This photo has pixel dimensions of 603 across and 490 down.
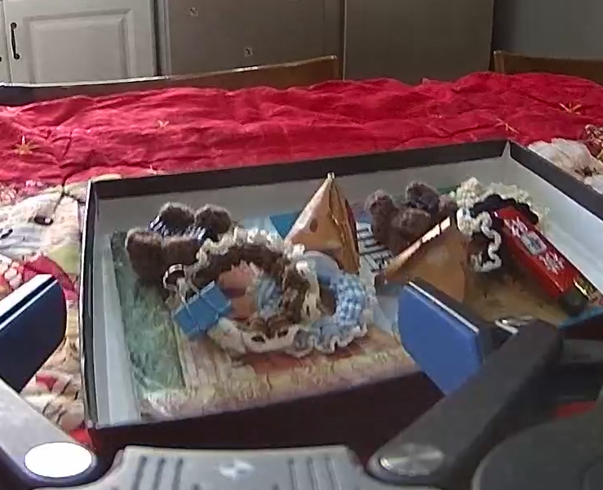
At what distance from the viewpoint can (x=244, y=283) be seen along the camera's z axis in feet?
1.023

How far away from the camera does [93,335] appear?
0.264m

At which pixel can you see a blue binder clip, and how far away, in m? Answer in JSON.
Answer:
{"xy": [201, 312], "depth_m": 0.282}

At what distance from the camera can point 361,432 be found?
0.773 feet

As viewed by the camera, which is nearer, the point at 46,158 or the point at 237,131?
the point at 46,158

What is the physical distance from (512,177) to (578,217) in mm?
74

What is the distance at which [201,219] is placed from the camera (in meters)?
0.343

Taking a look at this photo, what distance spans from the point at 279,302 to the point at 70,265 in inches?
5.77

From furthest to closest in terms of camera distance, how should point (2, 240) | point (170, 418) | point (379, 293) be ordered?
point (2, 240) > point (379, 293) > point (170, 418)

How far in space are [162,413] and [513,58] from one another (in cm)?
76.8

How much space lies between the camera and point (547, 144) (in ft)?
1.752

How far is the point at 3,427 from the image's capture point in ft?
0.220

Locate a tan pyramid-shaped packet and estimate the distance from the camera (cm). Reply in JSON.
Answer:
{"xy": [331, 224], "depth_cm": 33.7}

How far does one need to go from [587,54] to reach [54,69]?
1.489 meters

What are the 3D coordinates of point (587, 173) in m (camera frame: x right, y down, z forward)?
(0.255, -0.054, 0.495)

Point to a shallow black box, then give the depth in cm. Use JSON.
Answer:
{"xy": [583, 227], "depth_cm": 38.3}

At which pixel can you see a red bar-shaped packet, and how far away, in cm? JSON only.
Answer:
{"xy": [535, 253], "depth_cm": 33.1}

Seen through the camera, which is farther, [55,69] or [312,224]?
[55,69]

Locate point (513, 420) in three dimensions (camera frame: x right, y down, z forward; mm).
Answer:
(29, 25, 78)

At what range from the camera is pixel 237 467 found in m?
0.061

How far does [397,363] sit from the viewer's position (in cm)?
28.8
